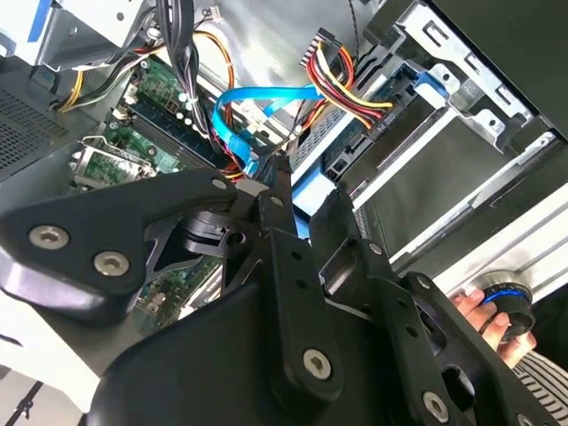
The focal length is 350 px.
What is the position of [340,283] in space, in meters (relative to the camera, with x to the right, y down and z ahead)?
(0.019, 0.024, 0.117)

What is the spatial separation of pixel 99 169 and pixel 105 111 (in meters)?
0.062

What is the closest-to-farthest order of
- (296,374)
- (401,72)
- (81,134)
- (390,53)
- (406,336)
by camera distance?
(296,374) → (406,336) → (401,72) → (390,53) → (81,134)

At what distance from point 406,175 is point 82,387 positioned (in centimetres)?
30.0

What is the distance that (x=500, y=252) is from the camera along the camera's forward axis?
1.343 feet

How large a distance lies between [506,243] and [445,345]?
36.9 cm

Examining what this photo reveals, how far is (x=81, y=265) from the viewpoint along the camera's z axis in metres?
0.063

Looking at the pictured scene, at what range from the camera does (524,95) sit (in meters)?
0.158

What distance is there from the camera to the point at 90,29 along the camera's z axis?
0.688 feet

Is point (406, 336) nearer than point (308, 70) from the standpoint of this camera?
Yes

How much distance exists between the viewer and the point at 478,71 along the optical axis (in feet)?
0.523

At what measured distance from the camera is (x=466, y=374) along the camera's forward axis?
0.303 feet

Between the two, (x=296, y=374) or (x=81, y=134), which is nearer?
(x=296, y=374)

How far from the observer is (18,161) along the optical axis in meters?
0.264

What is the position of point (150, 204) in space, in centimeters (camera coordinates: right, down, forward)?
(-3.2, -0.2, 8.6)

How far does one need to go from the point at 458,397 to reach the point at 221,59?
310 mm

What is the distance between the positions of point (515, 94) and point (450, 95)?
28mm

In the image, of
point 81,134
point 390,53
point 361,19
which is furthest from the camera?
point 81,134

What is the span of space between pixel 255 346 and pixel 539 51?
0.556 ft

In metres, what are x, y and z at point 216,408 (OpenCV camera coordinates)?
(-0.010, 0.031, 0.055)

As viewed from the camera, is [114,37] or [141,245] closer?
[141,245]

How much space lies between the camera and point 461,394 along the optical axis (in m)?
0.090

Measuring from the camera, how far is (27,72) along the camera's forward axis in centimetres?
33.6
